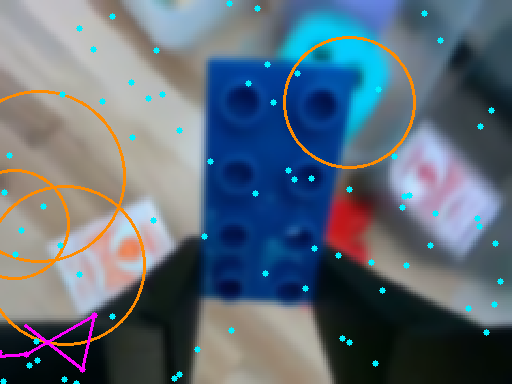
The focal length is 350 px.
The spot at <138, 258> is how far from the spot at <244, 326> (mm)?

113 mm

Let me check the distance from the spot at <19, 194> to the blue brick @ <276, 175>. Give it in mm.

289 mm

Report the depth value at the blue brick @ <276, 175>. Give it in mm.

88 mm

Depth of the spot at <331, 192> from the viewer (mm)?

91 mm

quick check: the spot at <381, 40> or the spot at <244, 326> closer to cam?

the spot at <244, 326>

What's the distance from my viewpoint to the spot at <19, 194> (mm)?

284 mm

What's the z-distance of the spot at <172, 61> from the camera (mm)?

325 mm

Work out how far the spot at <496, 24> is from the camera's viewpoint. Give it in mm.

313 mm

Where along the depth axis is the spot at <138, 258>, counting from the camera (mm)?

281 mm

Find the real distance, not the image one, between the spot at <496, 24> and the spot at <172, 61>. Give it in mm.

284 mm

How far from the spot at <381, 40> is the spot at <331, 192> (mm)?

333 mm

